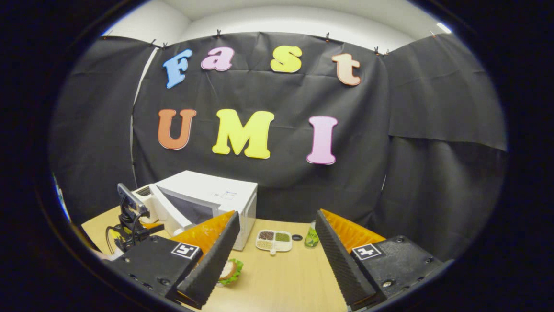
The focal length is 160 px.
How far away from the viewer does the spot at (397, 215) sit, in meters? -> Around 0.624 m.
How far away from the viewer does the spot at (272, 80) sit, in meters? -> Around 0.829 m.
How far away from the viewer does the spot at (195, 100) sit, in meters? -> Around 0.844 m.
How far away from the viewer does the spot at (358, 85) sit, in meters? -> Around 0.777 m.
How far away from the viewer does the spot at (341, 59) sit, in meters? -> Around 0.758 m.
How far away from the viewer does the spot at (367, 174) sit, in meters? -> Around 0.828 m.
